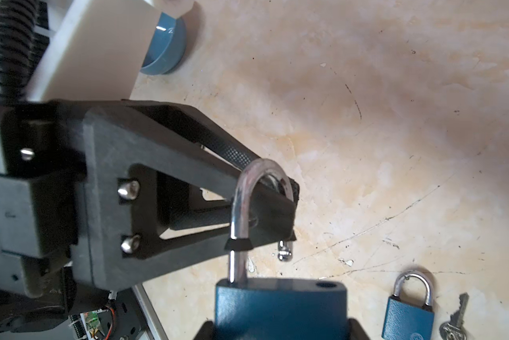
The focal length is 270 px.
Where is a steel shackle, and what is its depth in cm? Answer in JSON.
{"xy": [262, 167], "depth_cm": 10.4}
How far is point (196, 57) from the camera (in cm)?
43.9
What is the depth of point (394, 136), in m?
0.278
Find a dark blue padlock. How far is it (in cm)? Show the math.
Position in the image: (281, 324)
Edges: (215, 291), (346, 295)
Apparent size = sqrt((346 - 215)**2 + (295 - 291)**2) = 131 px
Actual size ~ 4.2 cm
Distance from the camera = focal length * actual size / apparent size = 270 * 4.2 / 131 = 8.7 cm
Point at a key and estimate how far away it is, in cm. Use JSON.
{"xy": [450, 331], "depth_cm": 22.8}
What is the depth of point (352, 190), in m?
0.288
